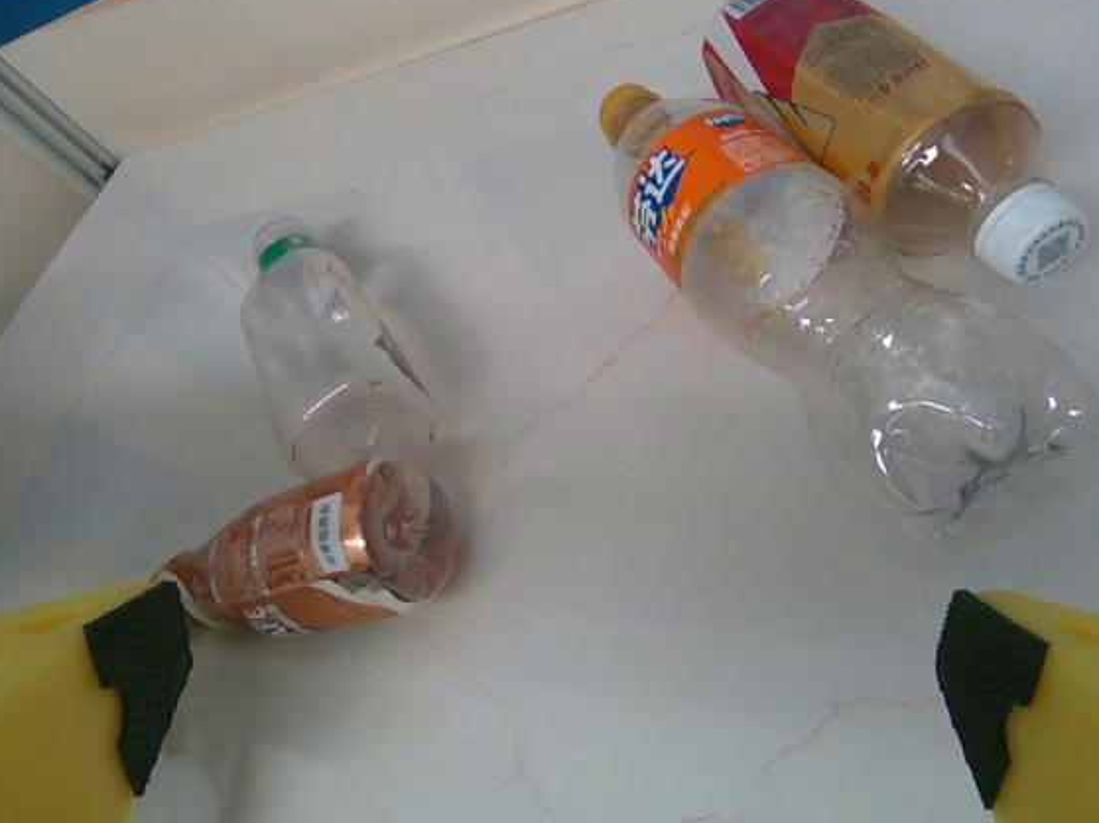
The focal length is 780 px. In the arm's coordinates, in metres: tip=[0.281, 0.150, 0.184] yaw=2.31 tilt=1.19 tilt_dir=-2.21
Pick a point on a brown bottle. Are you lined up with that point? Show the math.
Brown bottle: pixel (310, 558)
Going straight down, the gripper lands at: (820, 821)
Offset right in the image ≈ -0.151 m
Offset up in the image ≈ 0.082 m
Image right, in the arm's axes = (cos(yaw), sin(yaw)) = (cos(2.31), sin(2.31)) = (-0.674, 0.739)
Image up, in the arm's axes = (-sin(yaw), cos(yaw)) = (-0.739, -0.674)
Move = offset right * image right + offset up * image up = -0.151 * (-0.674, 0.739) + 0.082 * (-0.739, -0.674) = (0.041, -0.167) m
Goal = tip + move = (0.281, 0.150) + (0.041, -0.167) = (0.322, -0.017) m
Distance to move = sqrt(0.041^2 + (-0.167)^2) = 0.172 m
Lined up (within 0.02 m)? 0.172 >= 0.02, so no
